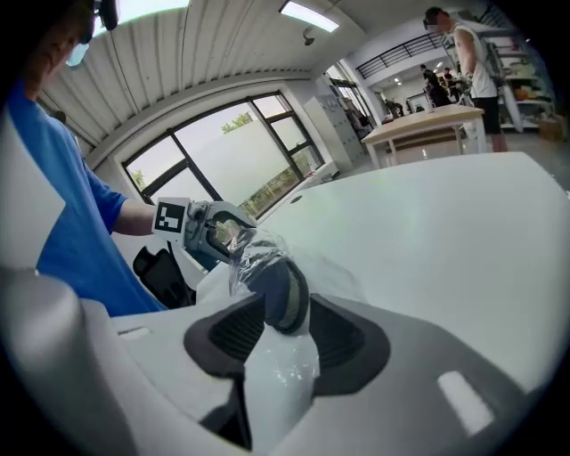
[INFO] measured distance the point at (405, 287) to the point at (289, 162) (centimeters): 301
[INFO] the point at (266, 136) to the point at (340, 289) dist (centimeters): 305
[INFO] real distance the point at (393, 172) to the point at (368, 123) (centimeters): 480
